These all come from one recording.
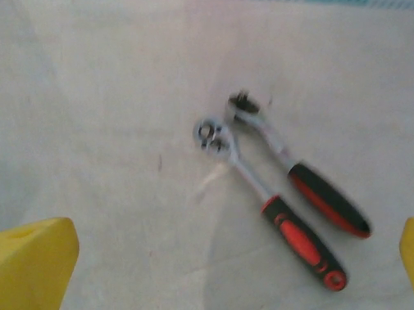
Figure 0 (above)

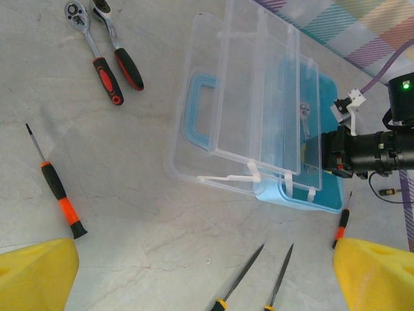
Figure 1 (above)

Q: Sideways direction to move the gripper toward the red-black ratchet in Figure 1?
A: Left.
